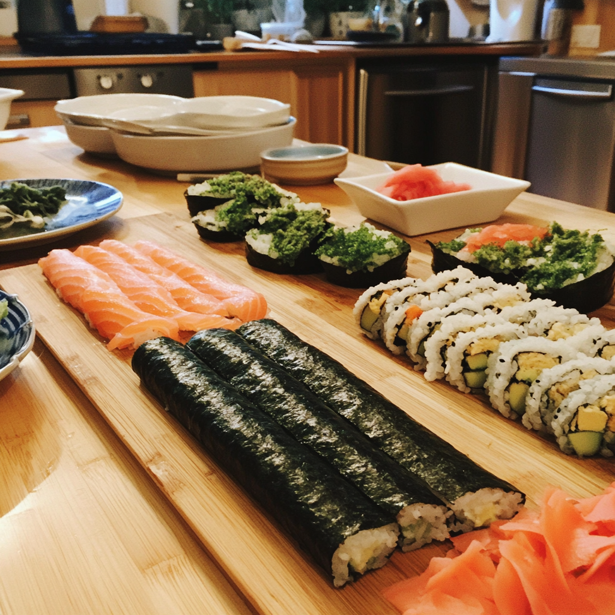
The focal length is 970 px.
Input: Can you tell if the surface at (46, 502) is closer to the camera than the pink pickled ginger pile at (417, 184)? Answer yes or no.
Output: yes
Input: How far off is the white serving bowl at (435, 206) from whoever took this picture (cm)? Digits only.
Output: 67.1
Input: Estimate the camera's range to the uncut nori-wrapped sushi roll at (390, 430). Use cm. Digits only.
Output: 45.5
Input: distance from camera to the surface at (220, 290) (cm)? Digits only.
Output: 58.5
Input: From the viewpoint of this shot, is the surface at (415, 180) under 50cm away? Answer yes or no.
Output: no
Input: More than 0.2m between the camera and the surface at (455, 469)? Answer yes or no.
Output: yes
